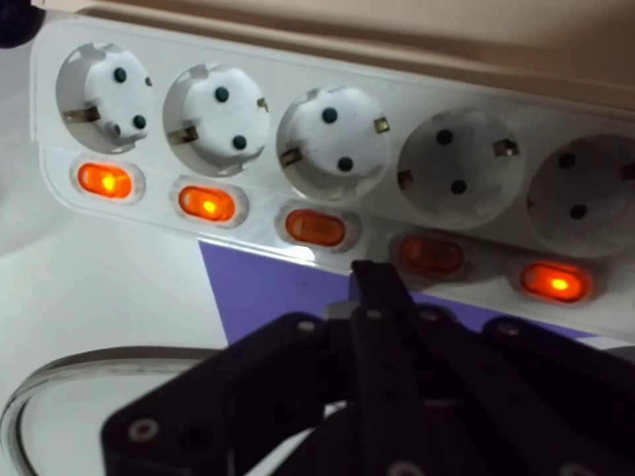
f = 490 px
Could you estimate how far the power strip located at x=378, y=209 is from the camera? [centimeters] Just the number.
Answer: 17.0
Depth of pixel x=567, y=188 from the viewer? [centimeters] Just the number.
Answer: 17.6
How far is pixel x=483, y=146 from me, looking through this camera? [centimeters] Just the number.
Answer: 17.4
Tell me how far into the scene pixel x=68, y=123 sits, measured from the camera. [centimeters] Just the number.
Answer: 17.9
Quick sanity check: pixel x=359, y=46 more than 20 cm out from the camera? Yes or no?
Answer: no
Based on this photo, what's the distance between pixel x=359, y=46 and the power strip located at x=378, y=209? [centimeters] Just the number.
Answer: 5.6
